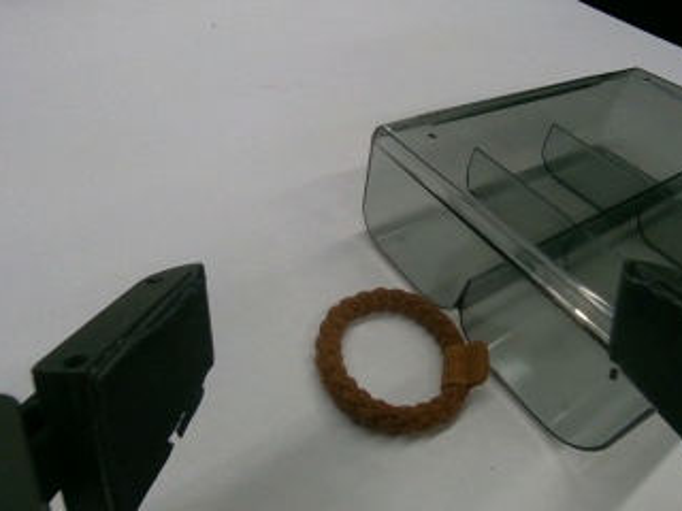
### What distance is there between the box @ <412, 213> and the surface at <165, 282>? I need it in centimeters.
Approximately 10.0 cm.

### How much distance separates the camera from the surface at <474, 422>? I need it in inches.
It's roughly 5.7 in from the lens.

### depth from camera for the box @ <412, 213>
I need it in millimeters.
Approximately 164 mm.

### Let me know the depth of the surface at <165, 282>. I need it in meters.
The surface at <165, 282> sits about 0.084 m away.

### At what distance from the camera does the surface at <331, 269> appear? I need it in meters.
That's 0.184 m.

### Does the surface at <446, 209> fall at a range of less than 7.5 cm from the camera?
No

